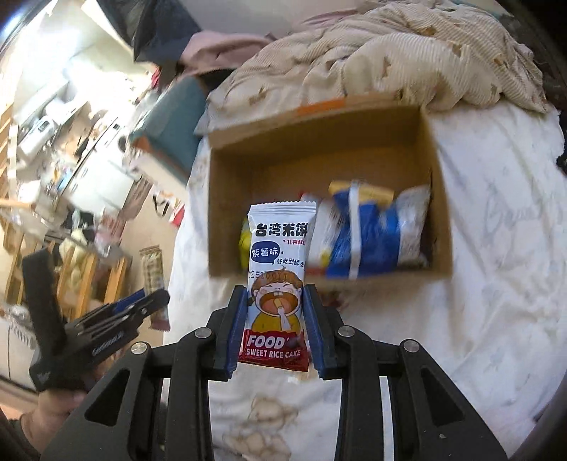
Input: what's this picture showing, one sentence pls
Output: A black gripper is holding a snack packet in front of an open cardboard box on a white sheet.
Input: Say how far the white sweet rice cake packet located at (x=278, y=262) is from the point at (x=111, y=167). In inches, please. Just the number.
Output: 113.6
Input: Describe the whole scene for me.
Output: A gripper with black fingers holds up a slim snack packet with a cartoon face on it. Behind it, an open cardboard box with several packaged items sits on a rumpled white sheet, with a beige knitted cloth above it. A mirror-like curved view of a cluttered room fills the left side.
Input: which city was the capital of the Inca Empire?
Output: Cusco was the capital of the Inca Empire.
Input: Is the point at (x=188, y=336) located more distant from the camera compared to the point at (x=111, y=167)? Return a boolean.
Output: False
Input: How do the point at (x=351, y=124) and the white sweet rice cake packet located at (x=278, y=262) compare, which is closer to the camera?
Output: white sweet rice cake packet located at (x=278, y=262)
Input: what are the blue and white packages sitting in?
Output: An open cardboard box
